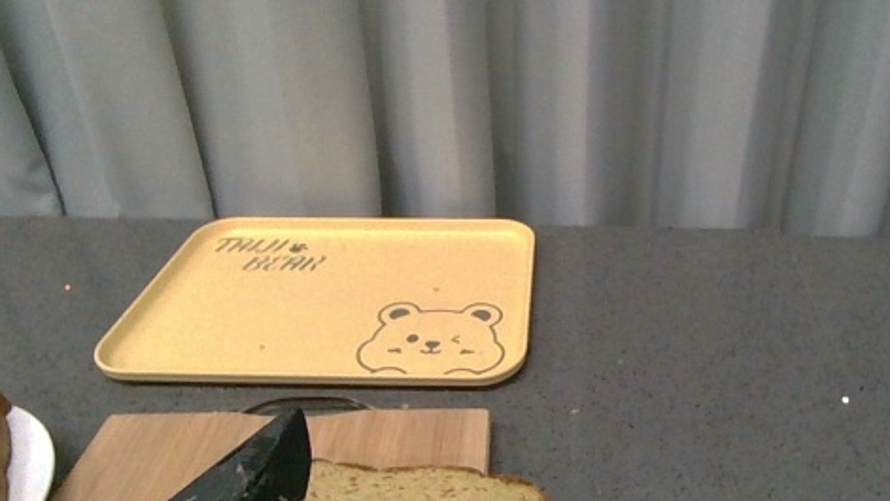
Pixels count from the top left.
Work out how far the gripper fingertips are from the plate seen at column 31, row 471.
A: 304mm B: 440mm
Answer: B
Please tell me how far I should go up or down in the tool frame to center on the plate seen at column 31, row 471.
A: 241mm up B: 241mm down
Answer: B
